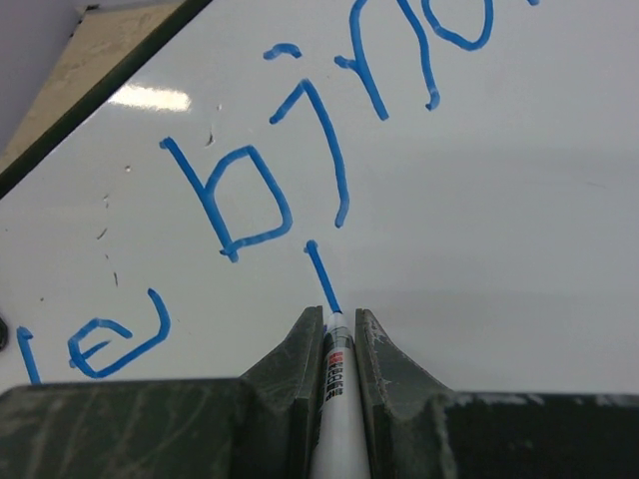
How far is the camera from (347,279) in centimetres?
17.8

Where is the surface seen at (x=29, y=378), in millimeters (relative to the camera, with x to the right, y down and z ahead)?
(-112, 54, 173)

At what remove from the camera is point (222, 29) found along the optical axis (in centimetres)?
15.6

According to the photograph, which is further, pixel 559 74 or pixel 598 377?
pixel 598 377

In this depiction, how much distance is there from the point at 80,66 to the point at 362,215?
2.203ft

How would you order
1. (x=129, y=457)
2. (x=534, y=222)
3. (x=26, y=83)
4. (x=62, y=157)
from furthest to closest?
(x=26, y=83) → (x=534, y=222) → (x=62, y=157) → (x=129, y=457)

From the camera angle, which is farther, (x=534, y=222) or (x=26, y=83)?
(x=26, y=83)

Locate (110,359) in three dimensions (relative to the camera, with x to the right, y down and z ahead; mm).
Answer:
(-82, 47, 174)

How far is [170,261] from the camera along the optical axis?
16.9 centimetres

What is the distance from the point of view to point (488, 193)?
177mm

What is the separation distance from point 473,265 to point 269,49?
0.119 meters

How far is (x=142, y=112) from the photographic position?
6.25 inches

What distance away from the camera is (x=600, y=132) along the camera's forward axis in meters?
0.177

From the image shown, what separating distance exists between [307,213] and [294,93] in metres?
0.045

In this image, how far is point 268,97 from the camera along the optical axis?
0.531 ft

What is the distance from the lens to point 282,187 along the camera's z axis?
0.553 feet

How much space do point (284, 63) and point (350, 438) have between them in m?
0.132

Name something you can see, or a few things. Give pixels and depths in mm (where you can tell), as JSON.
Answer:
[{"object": "board", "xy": [535, 199], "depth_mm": 180}, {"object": "white marker", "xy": [338, 399]}, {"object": "short blue stroke", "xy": [321, 275], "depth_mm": 176}]
